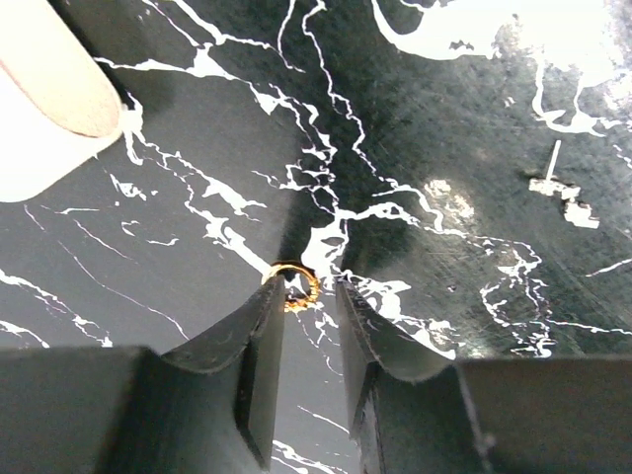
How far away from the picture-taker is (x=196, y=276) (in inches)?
6.30

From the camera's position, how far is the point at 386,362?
0.239 feet

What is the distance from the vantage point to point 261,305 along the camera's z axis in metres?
0.11

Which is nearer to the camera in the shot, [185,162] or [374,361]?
[374,361]

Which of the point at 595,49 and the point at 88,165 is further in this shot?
the point at 88,165

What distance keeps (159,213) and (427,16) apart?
0.363ft

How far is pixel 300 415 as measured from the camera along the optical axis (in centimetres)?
20.5

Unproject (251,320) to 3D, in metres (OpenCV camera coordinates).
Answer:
(-0.017, 0.021, 0.100)

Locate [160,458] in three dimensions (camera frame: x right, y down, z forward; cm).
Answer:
(-1.6, 2.3, 4.0)

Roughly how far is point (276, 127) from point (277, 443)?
187 mm

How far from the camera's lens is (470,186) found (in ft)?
0.40

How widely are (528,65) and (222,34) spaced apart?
0.08m

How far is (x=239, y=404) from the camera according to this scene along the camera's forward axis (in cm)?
6.2

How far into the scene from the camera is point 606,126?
105 millimetres

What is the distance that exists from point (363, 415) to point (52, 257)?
0.16 metres

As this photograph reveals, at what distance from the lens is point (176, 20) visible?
0.351 feet

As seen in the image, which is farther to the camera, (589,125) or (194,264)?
(194,264)
